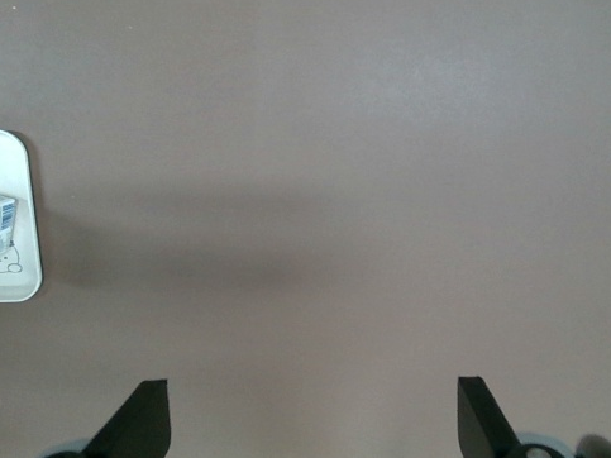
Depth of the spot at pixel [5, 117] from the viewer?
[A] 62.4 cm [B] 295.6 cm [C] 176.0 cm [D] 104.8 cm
A
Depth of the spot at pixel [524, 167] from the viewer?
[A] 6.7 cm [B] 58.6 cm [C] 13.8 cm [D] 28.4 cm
B
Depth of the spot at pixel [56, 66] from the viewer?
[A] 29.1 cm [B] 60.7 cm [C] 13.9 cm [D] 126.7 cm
B
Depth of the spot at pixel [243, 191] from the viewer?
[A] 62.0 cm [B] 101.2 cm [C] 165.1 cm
A
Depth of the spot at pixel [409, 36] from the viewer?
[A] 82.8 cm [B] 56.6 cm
B
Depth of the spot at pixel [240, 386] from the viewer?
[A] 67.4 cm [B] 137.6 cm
A
